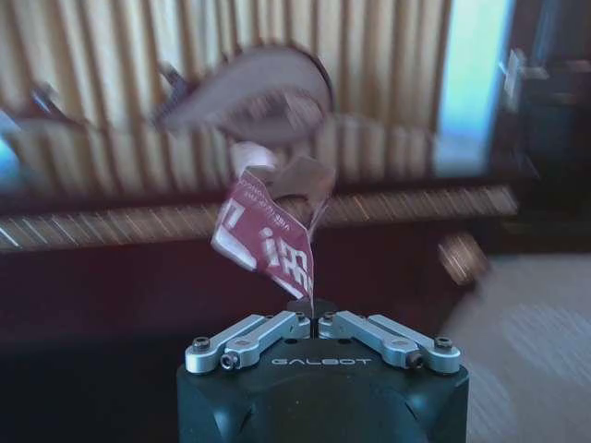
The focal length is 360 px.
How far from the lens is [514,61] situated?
5.218 ft

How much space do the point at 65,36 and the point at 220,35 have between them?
866mm

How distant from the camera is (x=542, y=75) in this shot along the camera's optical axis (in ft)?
5.262

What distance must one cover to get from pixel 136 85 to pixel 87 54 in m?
0.297

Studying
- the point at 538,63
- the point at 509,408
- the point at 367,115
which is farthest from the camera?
the point at 367,115

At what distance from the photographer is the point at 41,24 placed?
1979 millimetres

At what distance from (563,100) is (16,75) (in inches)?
112.81

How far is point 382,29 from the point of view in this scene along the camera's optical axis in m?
2.351

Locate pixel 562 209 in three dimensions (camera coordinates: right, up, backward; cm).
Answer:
(137.5, 7.0, -181.5)

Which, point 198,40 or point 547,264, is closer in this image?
point 547,264

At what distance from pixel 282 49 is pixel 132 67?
3.204 ft

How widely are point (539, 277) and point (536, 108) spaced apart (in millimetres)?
788

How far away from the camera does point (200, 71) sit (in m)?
2.211

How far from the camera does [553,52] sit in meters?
1.579

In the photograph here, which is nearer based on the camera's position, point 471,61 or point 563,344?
point 563,344

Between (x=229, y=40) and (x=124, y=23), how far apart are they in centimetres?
59.7

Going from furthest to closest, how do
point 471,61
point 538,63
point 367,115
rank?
point 367,115, point 471,61, point 538,63

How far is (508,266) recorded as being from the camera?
179.9cm

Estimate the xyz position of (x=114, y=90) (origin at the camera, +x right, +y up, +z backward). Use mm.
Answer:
(-1058, 798, -2148)

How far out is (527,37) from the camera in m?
1.560

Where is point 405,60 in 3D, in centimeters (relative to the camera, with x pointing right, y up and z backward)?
(77.9, 111.7, -245.2)

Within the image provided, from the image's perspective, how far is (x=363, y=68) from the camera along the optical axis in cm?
241.6
